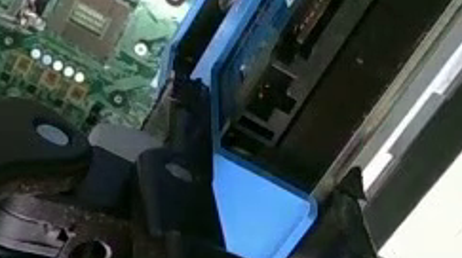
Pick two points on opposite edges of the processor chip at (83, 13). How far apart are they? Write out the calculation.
Physical size ≈ 4.1 cm
Endpoints: (58, 0), (120, 34)
Size in the image = √((120 − 58)² + (34 − 0)²) = 71 px
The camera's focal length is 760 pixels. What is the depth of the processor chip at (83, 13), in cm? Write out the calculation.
Distance from the camera = focal length × physical size / size in the image = 760 × 4.1 / 71 = 43.9 cm
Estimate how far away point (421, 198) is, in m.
0.321
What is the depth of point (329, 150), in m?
0.143
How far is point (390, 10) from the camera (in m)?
0.131
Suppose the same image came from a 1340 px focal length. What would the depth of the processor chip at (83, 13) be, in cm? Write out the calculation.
Distance from the camera = focal length × physical size / size in the image = 1340 × 4.1 / 71 = 77.4 cm
